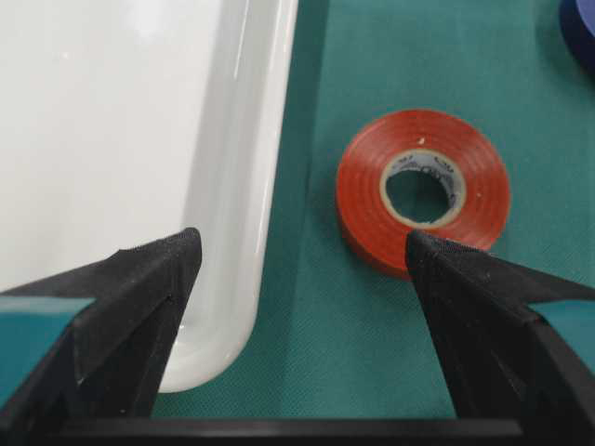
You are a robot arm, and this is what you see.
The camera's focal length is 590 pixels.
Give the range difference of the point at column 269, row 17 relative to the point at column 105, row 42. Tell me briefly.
Something like -39mm.
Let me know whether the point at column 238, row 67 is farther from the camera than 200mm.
Yes.
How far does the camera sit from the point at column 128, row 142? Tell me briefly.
273mm.
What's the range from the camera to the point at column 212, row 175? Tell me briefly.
That's 269mm.
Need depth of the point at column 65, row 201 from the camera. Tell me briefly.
It's 263mm away.
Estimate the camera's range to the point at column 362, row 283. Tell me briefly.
That's 256mm.
